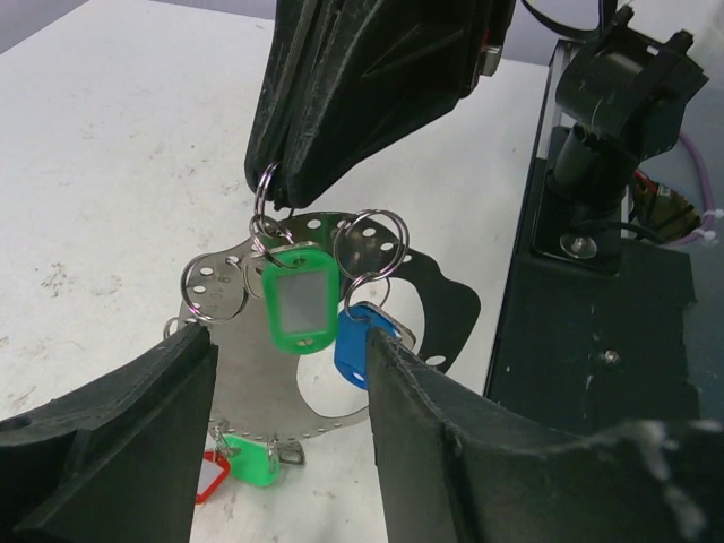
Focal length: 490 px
Input: Rotate this picture by 180°. Which side is the red tag at (216,468) on relative to the blue tag at (353,327), left or right?
Output: right
Input: Suppose the robot picks up the red tag at (216,468), then the blue tag at (353,327). Which way does its hand move between the picks, left or right?
Output: right
